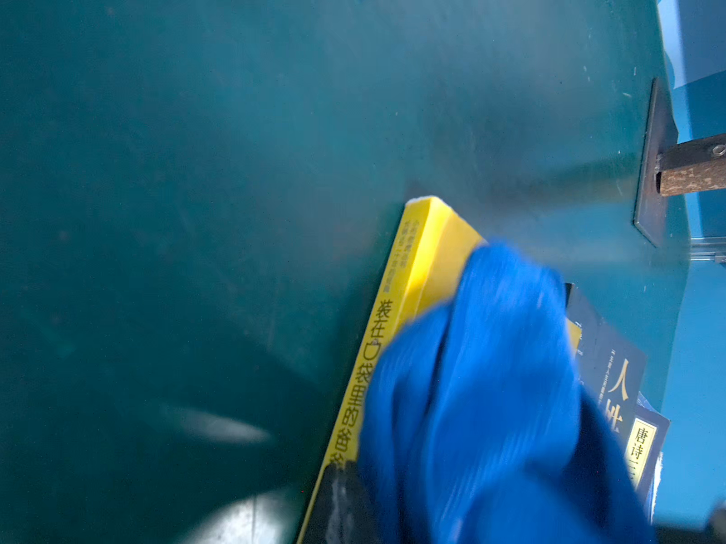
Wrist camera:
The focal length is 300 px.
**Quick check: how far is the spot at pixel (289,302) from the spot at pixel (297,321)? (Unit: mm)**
~6 millimeters

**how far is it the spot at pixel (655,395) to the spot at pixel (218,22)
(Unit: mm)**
~747 millimeters

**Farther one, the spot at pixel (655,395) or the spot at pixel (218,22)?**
The spot at pixel (655,395)

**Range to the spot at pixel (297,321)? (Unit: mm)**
~92 millimeters

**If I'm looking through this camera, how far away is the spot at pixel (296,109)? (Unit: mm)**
~88 millimeters

